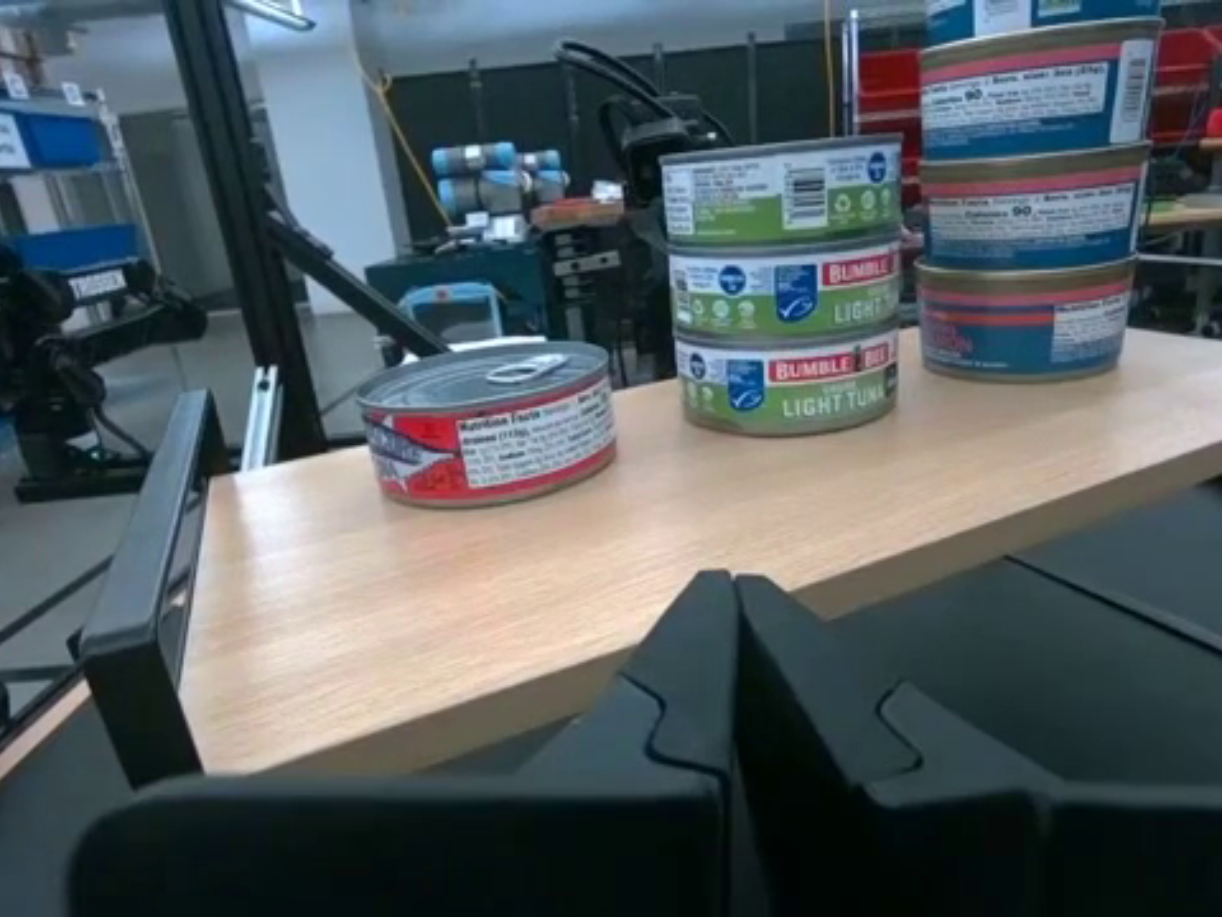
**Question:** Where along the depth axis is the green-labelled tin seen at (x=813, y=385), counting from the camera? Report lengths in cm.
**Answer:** Close to 28.0 cm.

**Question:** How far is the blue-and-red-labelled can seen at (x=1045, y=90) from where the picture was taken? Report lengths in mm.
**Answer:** That's 282 mm.

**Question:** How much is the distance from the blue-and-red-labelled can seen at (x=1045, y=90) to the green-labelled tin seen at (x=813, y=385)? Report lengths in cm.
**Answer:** approx 13.1 cm

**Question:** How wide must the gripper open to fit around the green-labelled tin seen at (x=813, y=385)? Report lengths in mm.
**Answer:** Something like 31 mm.

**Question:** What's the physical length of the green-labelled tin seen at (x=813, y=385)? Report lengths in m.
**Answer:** 0.077 m end to end.

